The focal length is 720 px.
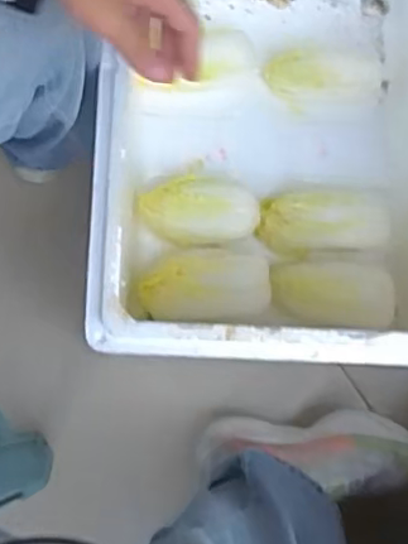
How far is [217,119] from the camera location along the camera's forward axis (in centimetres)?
104.4

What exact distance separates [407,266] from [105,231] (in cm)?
42.8

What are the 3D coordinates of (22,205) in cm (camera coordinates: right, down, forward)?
(-26.6, -9.9, 104.7)

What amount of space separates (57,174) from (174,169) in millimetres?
172

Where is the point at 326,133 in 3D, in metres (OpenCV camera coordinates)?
(0.180, -0.206, 1.056)

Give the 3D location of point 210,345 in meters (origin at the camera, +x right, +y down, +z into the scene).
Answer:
(0.006, 0.071, 0.735)

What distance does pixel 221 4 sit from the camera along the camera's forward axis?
1063 mm

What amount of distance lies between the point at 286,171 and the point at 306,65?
6.26 inches

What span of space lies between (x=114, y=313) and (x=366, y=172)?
483 millimetres

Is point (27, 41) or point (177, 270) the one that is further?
point (177, 270)

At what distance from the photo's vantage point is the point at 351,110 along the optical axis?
1.053 m

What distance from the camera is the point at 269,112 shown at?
1.050 metres

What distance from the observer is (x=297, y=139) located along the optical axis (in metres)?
1.052

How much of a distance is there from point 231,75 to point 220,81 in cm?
3.0

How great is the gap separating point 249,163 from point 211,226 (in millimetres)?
152

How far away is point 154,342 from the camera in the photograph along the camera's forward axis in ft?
2.400

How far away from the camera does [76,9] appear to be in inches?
17.02

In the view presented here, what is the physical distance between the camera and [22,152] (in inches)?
32.35

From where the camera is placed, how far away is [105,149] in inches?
29.90

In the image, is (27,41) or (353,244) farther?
(353,244)
